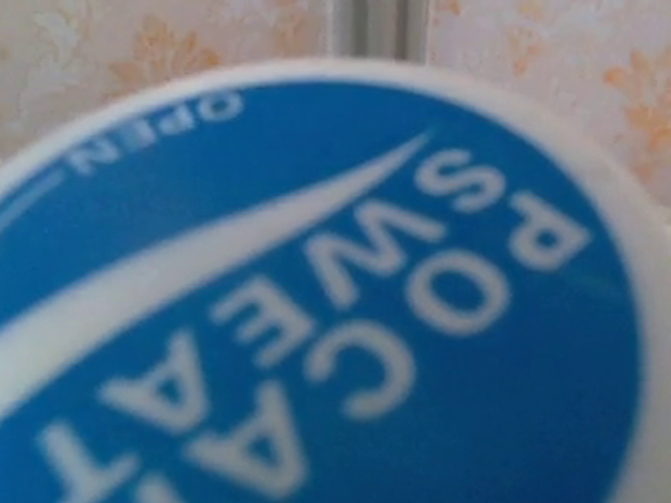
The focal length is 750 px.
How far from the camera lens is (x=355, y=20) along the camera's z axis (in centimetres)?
36.8

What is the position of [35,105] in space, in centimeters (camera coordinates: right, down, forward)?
(-11.1, -5.4, 28.8)

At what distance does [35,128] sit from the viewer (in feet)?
0.963

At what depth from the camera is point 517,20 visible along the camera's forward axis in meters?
0.336

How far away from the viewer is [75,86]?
0.296 metres

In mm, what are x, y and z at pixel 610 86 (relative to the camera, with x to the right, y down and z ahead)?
(120, -72, 317)

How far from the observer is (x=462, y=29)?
36.3cm

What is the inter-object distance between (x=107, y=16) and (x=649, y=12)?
0.209m

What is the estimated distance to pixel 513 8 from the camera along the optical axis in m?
0.334

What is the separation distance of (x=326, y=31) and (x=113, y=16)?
0.385ft

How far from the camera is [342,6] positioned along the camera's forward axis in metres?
0.365

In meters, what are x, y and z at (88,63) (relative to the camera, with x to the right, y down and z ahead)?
(-0.093, -0.071, 0.295)

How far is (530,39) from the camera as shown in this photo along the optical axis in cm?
33.6

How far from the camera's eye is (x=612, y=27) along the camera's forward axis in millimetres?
302
